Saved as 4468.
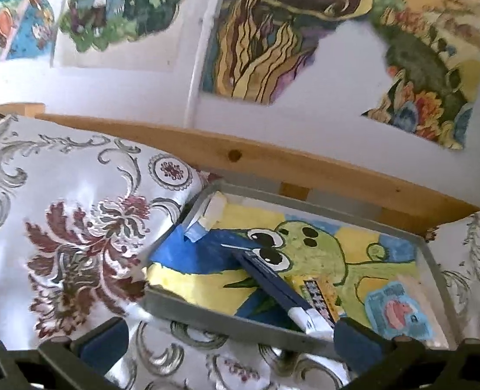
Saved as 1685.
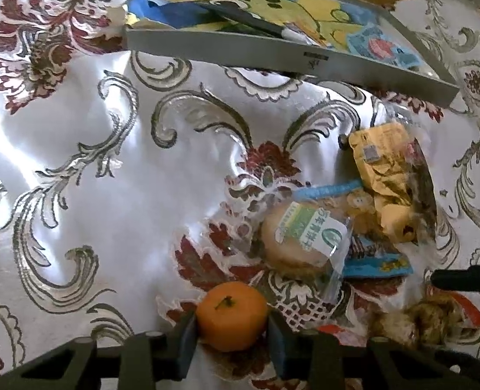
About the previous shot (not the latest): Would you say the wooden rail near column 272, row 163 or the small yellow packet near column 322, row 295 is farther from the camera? The more distant is the wooden rail.
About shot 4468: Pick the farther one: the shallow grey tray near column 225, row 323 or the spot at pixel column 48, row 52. It would be the spot at pixel column 48, row 52.
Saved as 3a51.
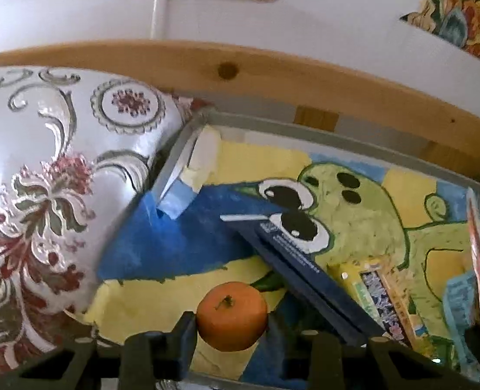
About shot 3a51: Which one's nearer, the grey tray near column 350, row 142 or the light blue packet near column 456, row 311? The light blue packet, it seems.
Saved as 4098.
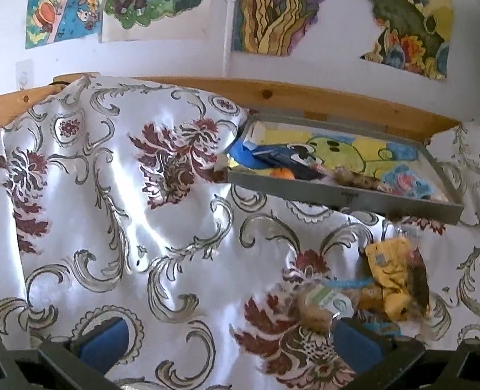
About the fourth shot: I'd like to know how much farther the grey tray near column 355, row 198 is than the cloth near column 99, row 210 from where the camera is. Depth difference is 6.4 cm.
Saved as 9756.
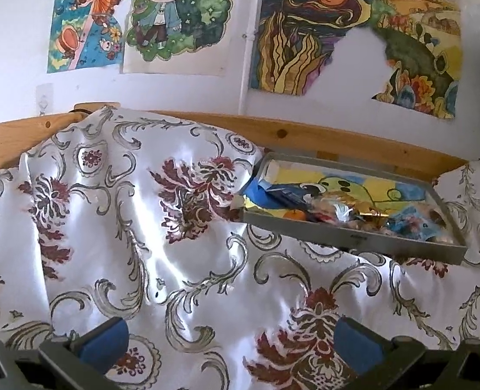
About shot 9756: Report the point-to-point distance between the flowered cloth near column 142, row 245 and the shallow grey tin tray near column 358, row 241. Somewhere around 29.3 cm.
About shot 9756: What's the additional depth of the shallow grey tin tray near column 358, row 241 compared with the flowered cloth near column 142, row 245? 7.2 cm behind.
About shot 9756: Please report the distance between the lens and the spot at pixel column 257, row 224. Depth: 46.2 cm.
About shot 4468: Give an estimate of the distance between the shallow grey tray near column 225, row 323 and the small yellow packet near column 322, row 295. It comes to 12.7 cm.
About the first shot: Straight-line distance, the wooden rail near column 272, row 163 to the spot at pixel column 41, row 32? I get 55.0 cm.
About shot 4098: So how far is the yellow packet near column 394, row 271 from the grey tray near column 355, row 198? Just about 11.6 cm.
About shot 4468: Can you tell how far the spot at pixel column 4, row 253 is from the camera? Maybe 24.5 cm.
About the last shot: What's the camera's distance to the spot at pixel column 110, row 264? Depth: 35.4 cm.
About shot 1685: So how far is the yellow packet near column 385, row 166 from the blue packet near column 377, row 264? Close to 8.7 cm.
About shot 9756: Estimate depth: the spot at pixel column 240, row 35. Looks like 69.7 cm.
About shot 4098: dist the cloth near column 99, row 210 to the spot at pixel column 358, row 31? I'd say 66.6 cm.
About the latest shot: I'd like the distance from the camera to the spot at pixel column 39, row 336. I'd estimate 18.8 cm.
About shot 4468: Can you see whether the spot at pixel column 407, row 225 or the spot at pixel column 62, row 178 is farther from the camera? The spot at pixel column 407, row 225, by depth.
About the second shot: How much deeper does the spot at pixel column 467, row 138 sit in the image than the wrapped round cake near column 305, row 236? My estimate is 10.8 cm.
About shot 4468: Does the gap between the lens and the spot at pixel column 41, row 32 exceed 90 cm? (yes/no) No.
